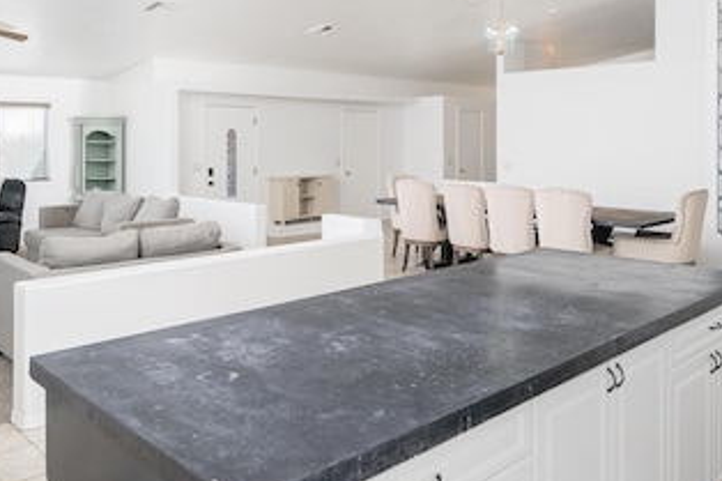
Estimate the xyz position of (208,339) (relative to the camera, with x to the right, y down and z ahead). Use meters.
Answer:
(-0.39, 0.24, 1.67)

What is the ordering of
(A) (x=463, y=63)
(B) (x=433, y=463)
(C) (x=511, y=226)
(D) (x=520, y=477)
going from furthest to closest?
(A) (x=463, y=63)
(C) (x=511, y=226)
(D) (x=520, y=477)
(B) (x=433, y=463)

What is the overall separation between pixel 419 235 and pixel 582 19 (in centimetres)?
386

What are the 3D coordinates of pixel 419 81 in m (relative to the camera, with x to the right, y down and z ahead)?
(0.89, -2.53, 10.48)

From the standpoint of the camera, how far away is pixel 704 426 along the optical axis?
2385mm

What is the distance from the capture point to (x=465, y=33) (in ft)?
27.1

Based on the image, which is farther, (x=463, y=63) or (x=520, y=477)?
(x=463, y=63)

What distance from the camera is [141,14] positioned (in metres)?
5.93

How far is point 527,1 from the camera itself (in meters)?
7.20

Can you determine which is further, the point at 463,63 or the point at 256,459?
the point at 463,63

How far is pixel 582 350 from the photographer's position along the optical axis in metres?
1.67

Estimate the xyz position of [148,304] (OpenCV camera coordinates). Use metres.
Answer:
(-1.10, 0.32, 3.34)

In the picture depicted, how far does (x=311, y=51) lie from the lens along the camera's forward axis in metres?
7.98

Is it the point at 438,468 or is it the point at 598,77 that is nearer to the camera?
the point at 438,468

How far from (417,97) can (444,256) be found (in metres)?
4.03

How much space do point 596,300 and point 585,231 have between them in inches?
129

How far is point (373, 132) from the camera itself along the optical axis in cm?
1044

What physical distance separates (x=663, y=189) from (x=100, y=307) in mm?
6297

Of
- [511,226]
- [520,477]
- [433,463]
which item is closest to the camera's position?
[433,463]

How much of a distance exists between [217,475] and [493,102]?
11.1 meters

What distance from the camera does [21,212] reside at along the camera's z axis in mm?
6930

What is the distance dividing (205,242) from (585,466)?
2970 mm

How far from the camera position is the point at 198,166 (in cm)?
811
